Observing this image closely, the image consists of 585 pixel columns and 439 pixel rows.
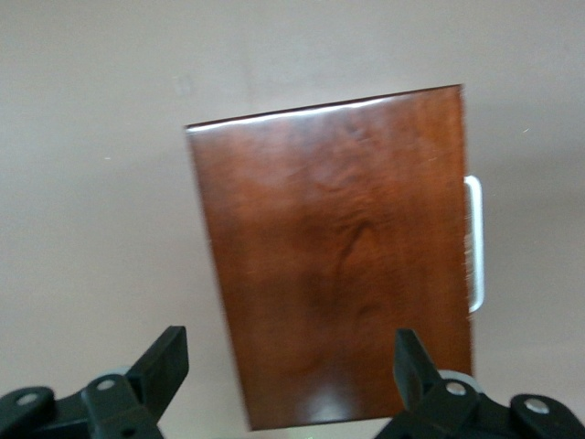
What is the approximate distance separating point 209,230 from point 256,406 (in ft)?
0.69

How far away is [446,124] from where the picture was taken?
323 mm

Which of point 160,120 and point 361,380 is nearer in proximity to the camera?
point 361,380

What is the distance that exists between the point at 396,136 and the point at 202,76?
1.072ft

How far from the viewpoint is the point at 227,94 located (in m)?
0.52

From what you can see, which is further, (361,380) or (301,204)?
(361,380)

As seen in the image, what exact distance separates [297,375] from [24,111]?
1.824 feet

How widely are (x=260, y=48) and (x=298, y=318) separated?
1.249 ft

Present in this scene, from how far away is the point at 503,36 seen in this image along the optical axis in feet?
1.61

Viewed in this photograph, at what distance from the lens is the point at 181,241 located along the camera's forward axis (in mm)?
574

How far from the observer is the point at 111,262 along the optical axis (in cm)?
58.6

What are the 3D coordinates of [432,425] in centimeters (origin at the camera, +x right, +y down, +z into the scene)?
(3.4, 5.0, 8.6)

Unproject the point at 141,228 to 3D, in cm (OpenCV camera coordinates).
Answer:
(-24.9, 0.8, 57.1)

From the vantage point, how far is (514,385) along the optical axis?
2.006ft

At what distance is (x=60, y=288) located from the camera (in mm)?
599

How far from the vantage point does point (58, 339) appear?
62.1 centimetres

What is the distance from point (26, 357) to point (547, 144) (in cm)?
93.6

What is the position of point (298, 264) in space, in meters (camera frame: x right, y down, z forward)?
(0.003, 0.041, 0.357)

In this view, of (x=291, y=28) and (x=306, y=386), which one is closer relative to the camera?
(x=306, y=386)

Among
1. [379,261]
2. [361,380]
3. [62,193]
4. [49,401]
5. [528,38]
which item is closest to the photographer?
[49,401]

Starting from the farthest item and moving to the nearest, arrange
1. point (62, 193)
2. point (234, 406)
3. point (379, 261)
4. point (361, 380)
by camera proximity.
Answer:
point (234, 406) → point (62, 193) → point (361, 380) → point (379, 261)

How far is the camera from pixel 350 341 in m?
0.38

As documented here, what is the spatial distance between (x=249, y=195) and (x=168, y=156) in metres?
0.26
